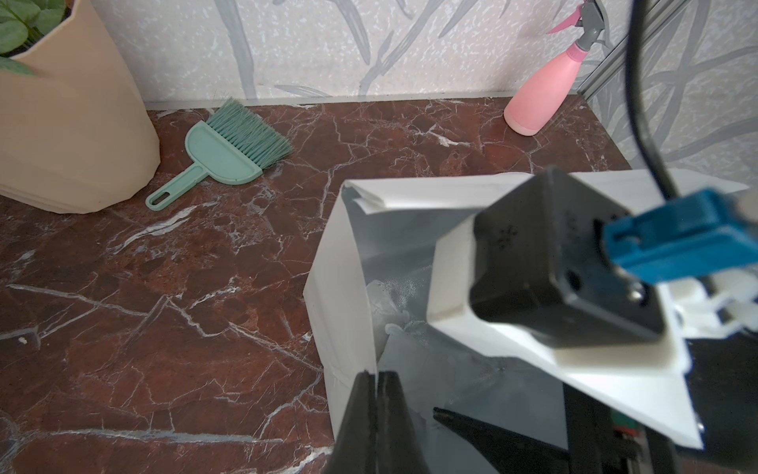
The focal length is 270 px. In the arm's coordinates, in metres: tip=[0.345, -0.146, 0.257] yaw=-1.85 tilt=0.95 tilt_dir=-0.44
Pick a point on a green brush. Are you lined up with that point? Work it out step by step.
Green brush: at (233, 145)
Spot straight below the gripper: (331, 380)
Offset right in the image ≈ -0.168 m
Offset up in the image ≈ 0.291 m
Image right, in the arm's axes = (cos(yaw), sin(yaw)) = (cos(-1.85), sin(-1.85)) = (-0.276, -0.961)
Image up, in the arm's axes = (-sin(yaw), cos(yaw)) = (0.961, -0.276)
Move = offset right · image right + offset up · image up = -0.168 · (-0.276, -0.961) + 0.291 · (0.961, -0.276) = (0.326, 0.081) m
New position = tip + move = (0.345, -0.146) + (0.326, 0.081) = (0.671, -0.065) m
Length of the move = √(0.326² + 0.081²) = 0.336 m
Lined up (within 0.02 m)? 0.336 ≥ 0.02, so no
